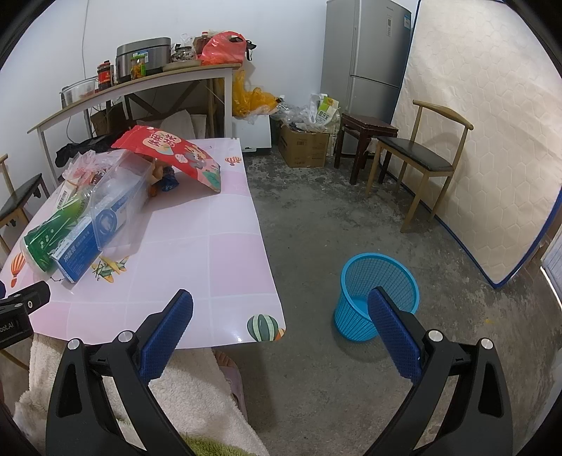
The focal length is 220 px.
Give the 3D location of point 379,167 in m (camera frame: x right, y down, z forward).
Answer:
(0.854, -0.540, 1.638)

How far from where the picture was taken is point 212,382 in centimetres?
22.0

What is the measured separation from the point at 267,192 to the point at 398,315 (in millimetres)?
1226

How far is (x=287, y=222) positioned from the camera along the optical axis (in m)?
1.073

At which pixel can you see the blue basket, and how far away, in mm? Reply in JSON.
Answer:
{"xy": [364, 280], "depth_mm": 683}

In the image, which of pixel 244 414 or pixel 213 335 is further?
pixel 244 414

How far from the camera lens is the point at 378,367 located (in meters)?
0.544

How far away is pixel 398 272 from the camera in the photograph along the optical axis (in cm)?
60.3

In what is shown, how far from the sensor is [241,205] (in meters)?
0.340

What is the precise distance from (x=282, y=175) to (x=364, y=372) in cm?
125.3

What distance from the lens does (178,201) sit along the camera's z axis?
338 mm

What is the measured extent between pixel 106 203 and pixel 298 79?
86.29 inches

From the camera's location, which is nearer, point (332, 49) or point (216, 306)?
point (216, 306)

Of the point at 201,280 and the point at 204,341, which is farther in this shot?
the point at 201,280

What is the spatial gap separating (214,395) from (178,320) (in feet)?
0.624

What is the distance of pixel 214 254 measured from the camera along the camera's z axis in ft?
0.840

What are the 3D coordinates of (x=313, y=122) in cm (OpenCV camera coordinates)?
(25.5, -79.8, 143.0)

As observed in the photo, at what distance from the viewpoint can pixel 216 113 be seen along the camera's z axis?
152.3 centimetres
